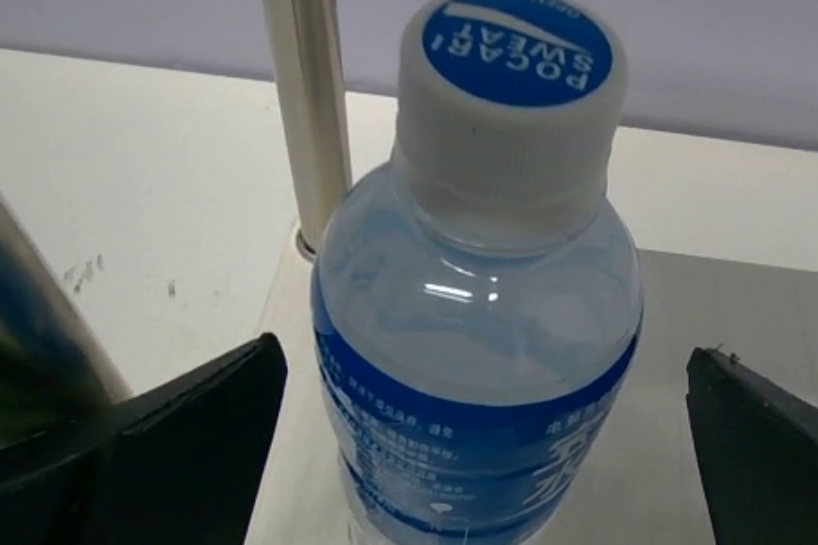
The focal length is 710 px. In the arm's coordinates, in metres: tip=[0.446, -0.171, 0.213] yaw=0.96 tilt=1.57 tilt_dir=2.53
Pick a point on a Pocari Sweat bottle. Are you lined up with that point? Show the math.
Pocari Sweat bottle: at (475, 290)
Going straight down, the gripper lands at: (483, 359)
Gap right in the picture ≈ -0.005 m
Gap up in the picture ≈ -0.015 m, ignoring height (the point only appears above the landing spot because of the viewpoint)
Picture right, in the arm's axes = (cos(yaw), sin(yaw)) = (cos(0.96), sin(0.96)) = (0.574, 0.819)
Picture up, in the arm's axes = (-sin(yaw), cos(yaw)) = (-0.819, 0.574)
Move = gap right * picture right + gap up * picture up = -0.005 * (0.574, 0.819) + (-0.015) * (-0.819, 0.574) = (0.009, -0.013) m
New position = tip + move = (0.446, -0.171) + (0.009, -0.013) = (0.455, -0.184) m
Length of the move = sqrt(0.009^2 + (-0.013)^2) = 0.016 m
Lined up (within 0.02 m)? 0.016 < 0.02, so yes
